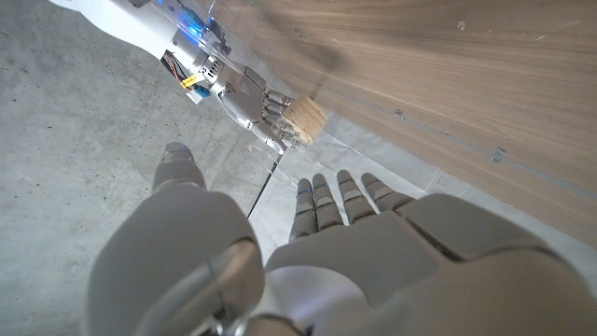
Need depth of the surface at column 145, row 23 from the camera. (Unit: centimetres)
Estimated at 26.1 cm.
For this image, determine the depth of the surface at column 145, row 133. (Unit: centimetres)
Looks like 75.3 cm.
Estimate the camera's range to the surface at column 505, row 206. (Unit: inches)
Somewhere near 19.3 in.
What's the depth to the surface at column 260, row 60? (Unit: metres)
0.864 m or so.
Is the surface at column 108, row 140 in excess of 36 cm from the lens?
Yes.
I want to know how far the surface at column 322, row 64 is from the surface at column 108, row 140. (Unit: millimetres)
Estimated: 741 mm.
